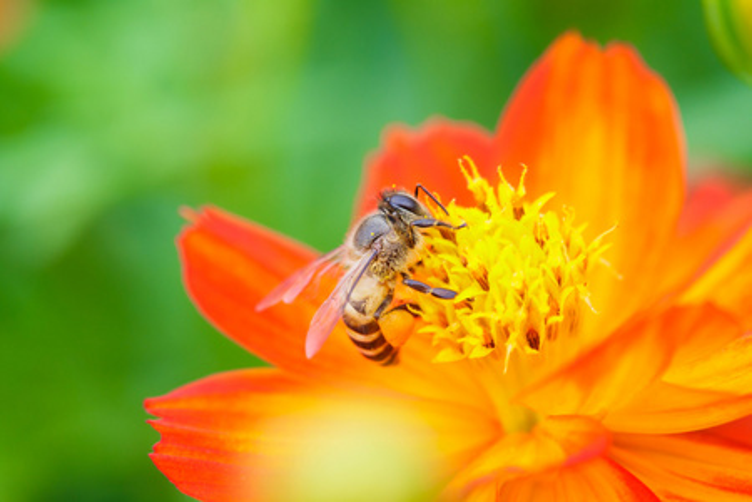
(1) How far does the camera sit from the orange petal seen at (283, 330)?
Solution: ~10.2 cm.
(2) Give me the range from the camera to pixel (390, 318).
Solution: ~9.8 cm.
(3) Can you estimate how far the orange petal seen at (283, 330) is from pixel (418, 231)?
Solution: ~1.0 cm.
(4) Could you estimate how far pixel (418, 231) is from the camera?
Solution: ~10.2 cm.
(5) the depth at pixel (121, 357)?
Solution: ~13.0 cm.
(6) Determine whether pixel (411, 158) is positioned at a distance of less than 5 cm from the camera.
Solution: No.
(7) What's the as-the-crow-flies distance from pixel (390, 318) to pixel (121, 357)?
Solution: ~3.8 cm.
